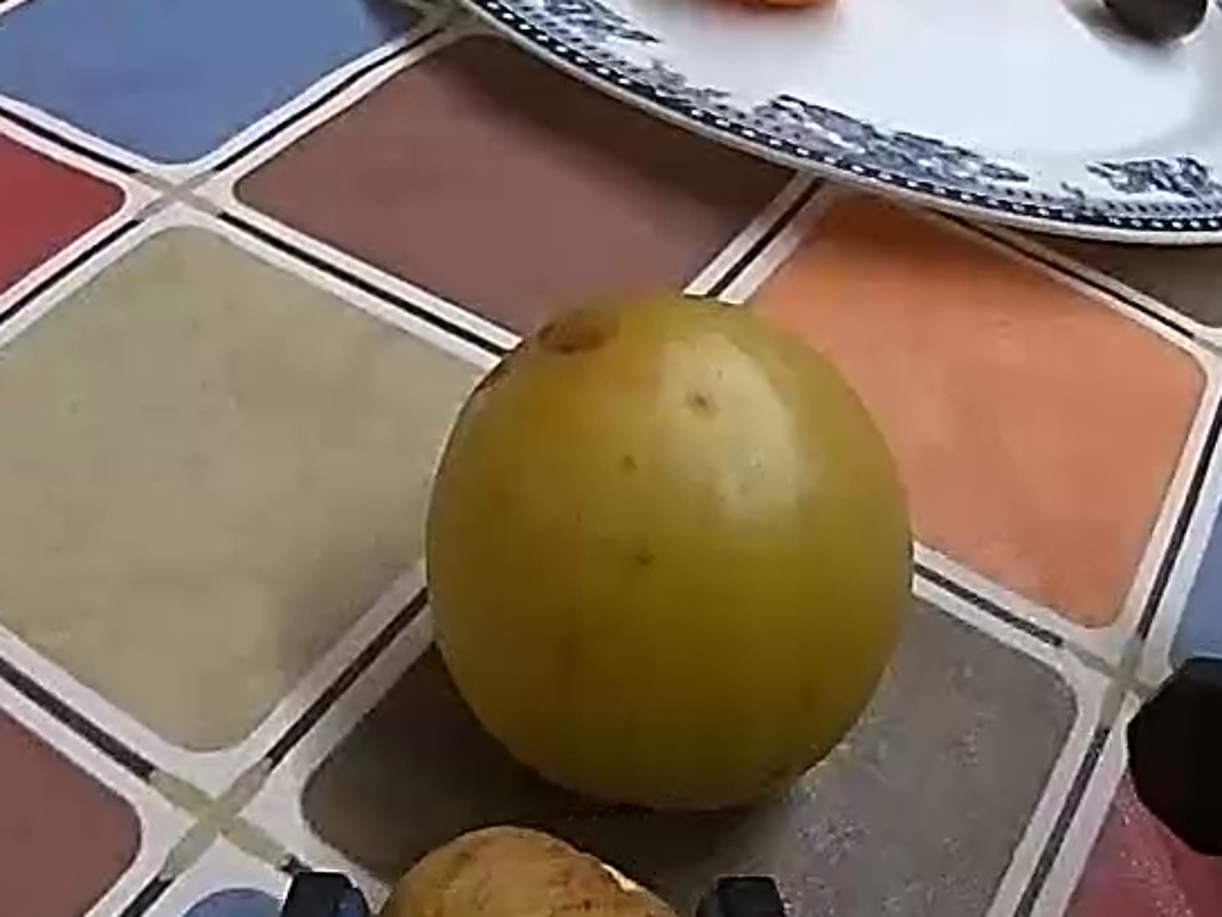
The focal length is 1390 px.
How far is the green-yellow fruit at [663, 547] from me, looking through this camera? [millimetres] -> 113 millimetres.
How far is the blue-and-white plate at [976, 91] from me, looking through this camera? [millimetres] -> 239 millimetres.
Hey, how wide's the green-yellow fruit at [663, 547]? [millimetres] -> My estimate is 44 millimetres.
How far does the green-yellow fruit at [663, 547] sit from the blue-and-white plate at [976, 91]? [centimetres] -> approx 17 centimetres
